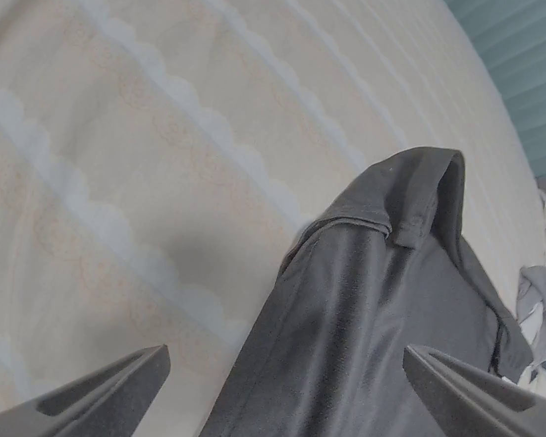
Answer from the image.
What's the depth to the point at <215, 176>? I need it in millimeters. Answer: around 133mm
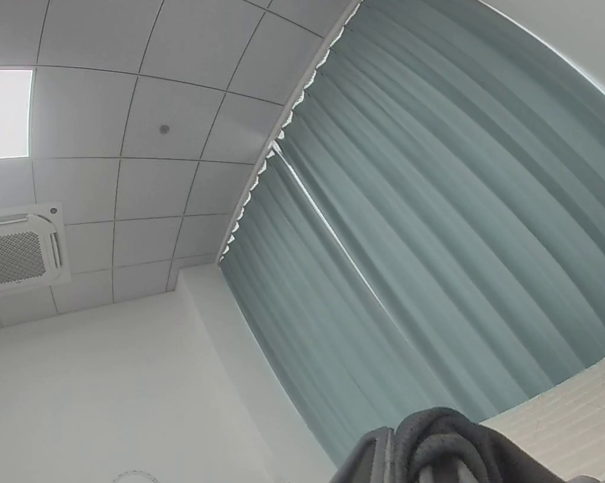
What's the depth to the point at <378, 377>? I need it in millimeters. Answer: around 1993mm
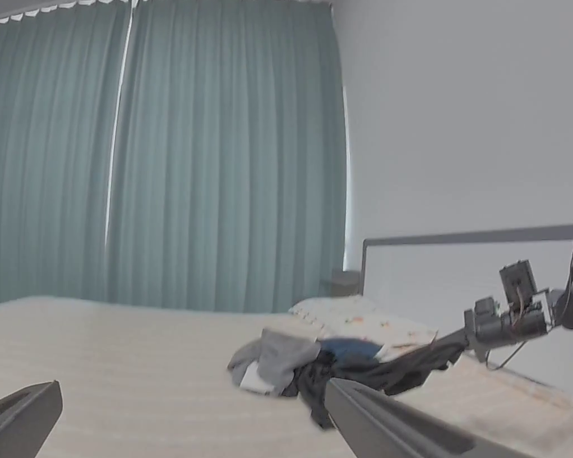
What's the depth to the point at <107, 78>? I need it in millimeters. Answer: around 1768mm
